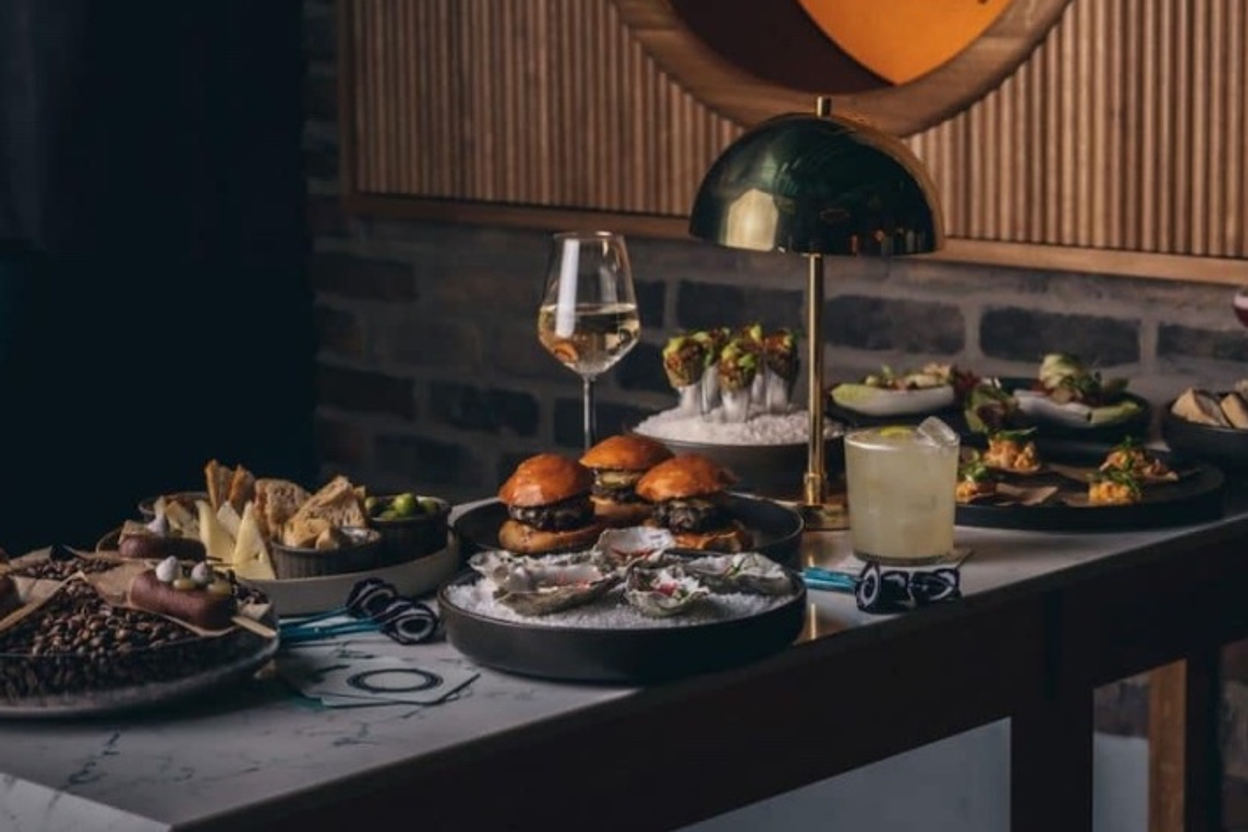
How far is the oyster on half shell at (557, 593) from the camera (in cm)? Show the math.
Edges: (495, 587), (621, 583)
Physical size ≈ 9.8 cm
Size in the image = √((621 − 495)² + (587 − 583)²) = 126 px
Focal length ≈ 2430 px
Depth = focal length × physical size / size in the image = 2430 × 9.8 / 126 = 189.0 cm
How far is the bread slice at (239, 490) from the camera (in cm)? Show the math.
Edges: (244, 467), (237, 510)
Physical size ≈ 3.9 cm
Size in the image = √((244 − 237)² + (510 − 467)²) = 44 px
Depth = focal length × physical size / size in the image = 2430 × 3.9 / 44 = 215.4 cm
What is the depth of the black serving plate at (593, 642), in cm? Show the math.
Edges: (441, 626), (802, 631)
Physical size ≈ 26.8 cm
Size in the image = √((802 − 441)² + (631 − 626)²) = 361 px
Depth = focal length × physical size / size in the image = 2430 × 26.8 / 361 = 180.4 cm
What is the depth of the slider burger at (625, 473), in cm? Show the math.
Edges: (580, 457), (672, 457)
Physical size ≈ 8.4 cm
Size in the image = 672 − 580 = 92 px
Depth = focal length × physical size / size in the image = 2430 × 8.4 / 92 = 221.9 cm
